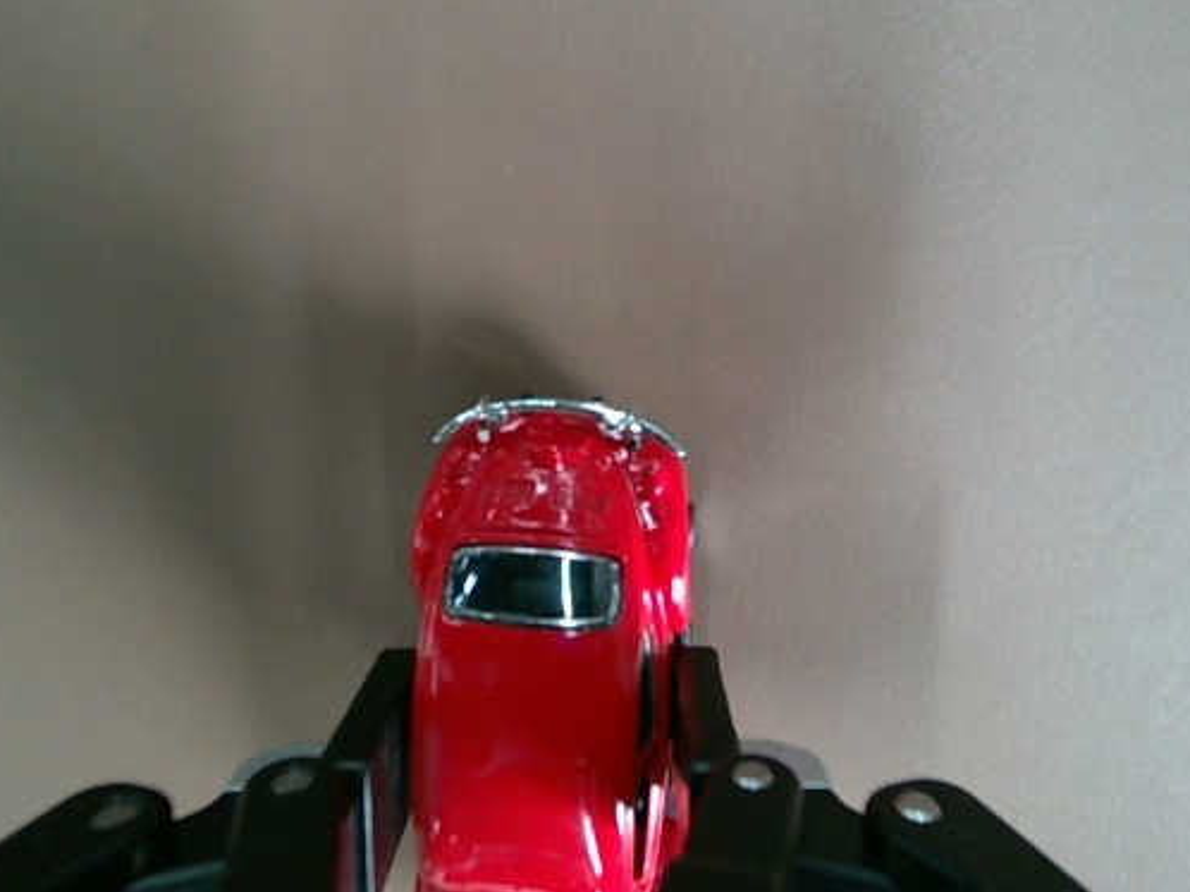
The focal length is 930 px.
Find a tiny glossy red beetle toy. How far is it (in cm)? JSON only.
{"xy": [550, 563], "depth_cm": 13.2}
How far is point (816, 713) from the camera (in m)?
0.161
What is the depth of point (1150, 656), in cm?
15.0
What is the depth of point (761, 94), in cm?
14.2
